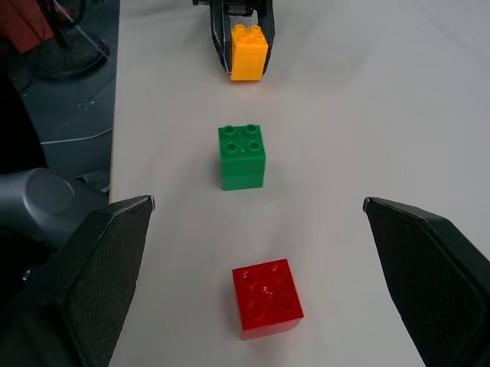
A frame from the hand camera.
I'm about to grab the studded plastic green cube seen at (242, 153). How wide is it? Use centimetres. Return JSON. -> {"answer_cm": 3}
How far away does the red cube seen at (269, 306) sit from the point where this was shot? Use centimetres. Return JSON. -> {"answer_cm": 15}
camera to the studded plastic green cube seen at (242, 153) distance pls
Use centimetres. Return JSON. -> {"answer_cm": 20}
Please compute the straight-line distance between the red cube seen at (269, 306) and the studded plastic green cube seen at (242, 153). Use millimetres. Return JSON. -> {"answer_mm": 95}
